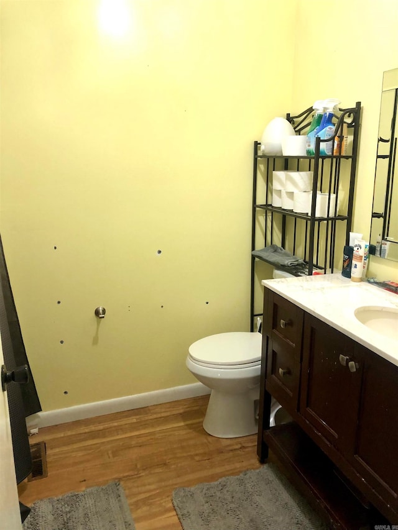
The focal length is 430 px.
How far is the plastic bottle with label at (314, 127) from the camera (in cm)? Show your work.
Opposite edges: (320, 100), (308, 155)
Real size ~ 26.2 cm
Size in pixels = sqrt((320 - 308)**2 + (155 - 100)**2) = 56 px
Distance = focal length * real size / size in pixels = 430 * 26.2 / 56 = 201.2 cm
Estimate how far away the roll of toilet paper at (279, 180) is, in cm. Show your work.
Opposite edges: (279, 171), (279, 190)
Real size ~ 10.3 cm
Size in pixels = 190 - 171 = 19 px
Distance = focal length * real size / size in pixels = 430 * 10.3 / 19 = 233.1 cm
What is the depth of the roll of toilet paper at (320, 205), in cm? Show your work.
Opposite edges: (308, 205), (335, 205)
Real size ~ 12.3 cm
Size in pixels = 335 - 308 = 27 px
Distance = focal length * real size / size in pixels = 430 * 12.3 / 27 = 195.9 cm
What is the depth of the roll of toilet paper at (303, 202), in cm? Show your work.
Opposite edges: (302, 191), (302, 213)
Real size ~ 10.5 cm
Size in pixels = 213 - 191 = 22 px
Distance = focal length * real size / size in pixels = 430 * 10.5 / 22 = 205.2 cm
